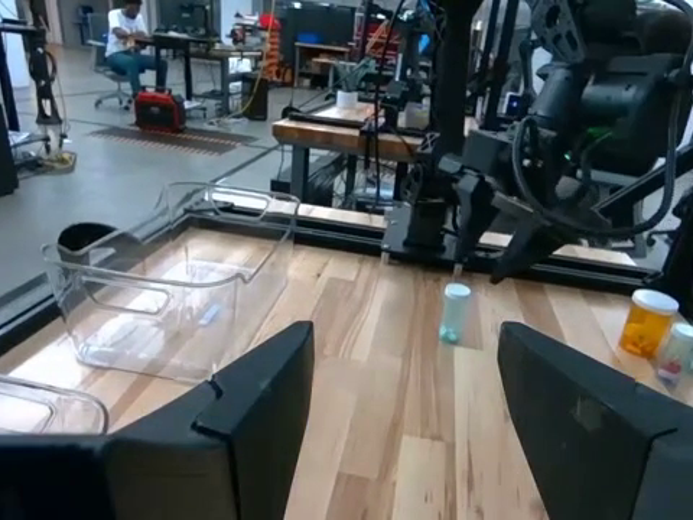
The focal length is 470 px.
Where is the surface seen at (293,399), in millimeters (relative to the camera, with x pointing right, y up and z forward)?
(-10, -26, 88)

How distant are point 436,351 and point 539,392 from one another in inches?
16.85

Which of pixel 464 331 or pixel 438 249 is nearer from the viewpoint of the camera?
pixel 464 331

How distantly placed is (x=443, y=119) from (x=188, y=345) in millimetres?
407

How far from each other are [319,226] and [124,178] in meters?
3.47

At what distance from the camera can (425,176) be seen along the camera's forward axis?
2.137ft

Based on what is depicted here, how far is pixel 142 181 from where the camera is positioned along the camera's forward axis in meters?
3.70

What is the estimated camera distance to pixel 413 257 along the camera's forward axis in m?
0.69

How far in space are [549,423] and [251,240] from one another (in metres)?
0.67

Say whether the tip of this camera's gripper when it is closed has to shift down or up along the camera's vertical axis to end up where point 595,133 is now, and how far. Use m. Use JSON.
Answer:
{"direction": "up", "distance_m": 0.132}

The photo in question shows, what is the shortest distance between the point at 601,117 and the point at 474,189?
127mm

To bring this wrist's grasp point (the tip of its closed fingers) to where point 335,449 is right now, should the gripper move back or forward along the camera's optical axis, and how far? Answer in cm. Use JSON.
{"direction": "forward", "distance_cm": 26.1}

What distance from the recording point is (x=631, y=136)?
1.234ft

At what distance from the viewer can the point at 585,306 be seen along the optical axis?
0.62 meters

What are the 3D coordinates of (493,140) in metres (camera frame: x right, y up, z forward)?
(0.141, 0.115, 0.442)

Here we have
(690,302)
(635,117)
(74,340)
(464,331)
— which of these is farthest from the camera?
(690,302)

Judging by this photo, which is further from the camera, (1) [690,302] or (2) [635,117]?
(1) [690,302]

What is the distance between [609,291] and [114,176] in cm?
386.1

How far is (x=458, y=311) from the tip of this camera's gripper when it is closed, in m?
0.42

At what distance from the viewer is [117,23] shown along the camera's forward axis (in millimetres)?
4779

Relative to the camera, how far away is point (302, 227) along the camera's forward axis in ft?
2.48

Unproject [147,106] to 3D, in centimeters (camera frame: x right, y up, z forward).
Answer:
(-207.6, 161.6, 502.7)

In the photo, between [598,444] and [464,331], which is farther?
[464,331]

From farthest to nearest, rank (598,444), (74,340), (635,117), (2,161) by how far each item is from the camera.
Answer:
(2,161), (74,340), (635,117), (598,444)

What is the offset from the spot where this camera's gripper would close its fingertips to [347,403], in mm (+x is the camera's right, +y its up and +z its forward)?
(-15, -109, 310)

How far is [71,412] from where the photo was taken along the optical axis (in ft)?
1.25

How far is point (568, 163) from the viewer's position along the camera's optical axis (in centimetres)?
40.5
